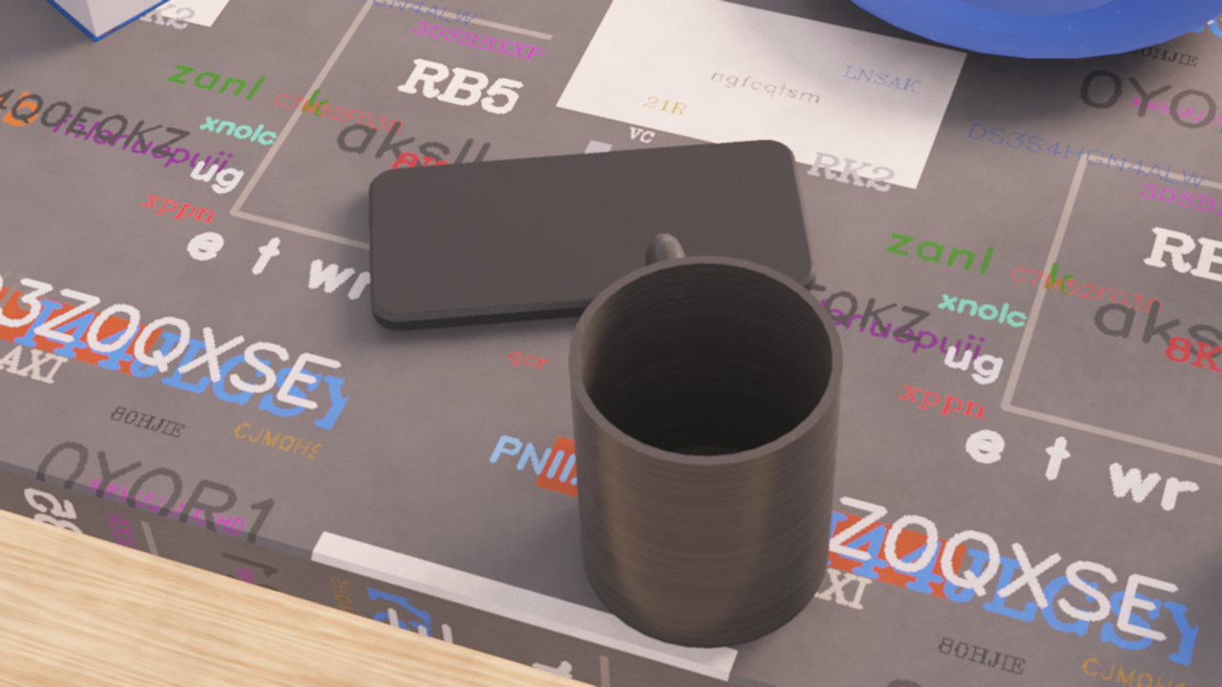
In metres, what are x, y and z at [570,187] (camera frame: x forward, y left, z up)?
(0.813, 0.015, 0.057)

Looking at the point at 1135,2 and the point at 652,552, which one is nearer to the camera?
the point at 652,552

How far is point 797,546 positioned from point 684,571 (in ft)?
0.117

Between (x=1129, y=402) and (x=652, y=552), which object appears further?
(x=1129, y=402)

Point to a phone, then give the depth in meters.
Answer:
(572, 227), 0.800 meters

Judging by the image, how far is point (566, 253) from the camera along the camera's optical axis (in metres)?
0.792

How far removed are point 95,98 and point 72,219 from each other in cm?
6.5

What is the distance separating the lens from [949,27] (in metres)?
0.854

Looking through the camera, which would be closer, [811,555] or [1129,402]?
[811,555]

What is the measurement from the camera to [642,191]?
2.661 ft

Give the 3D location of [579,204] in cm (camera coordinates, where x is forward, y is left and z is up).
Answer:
(80.8, 1.2, 5.0)

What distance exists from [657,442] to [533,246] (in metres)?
0.101

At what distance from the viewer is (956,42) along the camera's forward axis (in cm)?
84.1

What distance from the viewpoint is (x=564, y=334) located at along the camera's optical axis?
77.8 centimetres

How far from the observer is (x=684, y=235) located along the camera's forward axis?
79.6 centimetres

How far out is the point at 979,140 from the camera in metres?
0.834

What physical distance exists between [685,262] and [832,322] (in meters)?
0.049

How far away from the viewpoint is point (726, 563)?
658 mm
